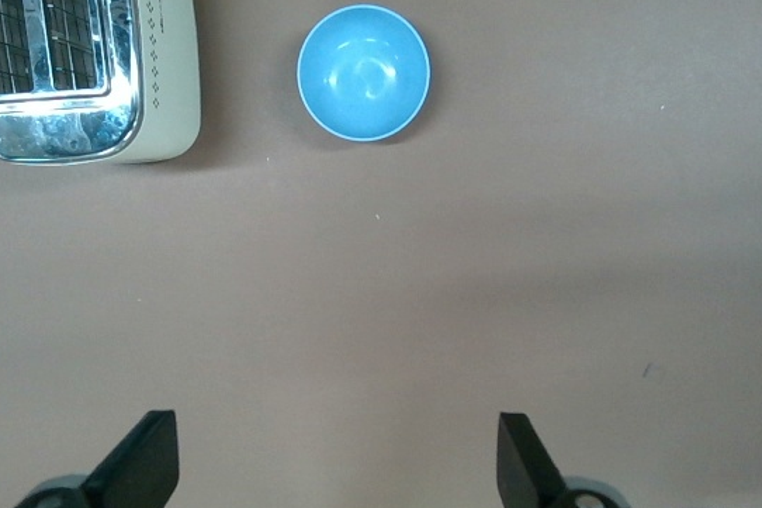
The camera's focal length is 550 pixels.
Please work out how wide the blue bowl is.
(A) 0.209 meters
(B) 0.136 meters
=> B
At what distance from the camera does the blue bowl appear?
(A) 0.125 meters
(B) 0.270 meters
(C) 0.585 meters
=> C
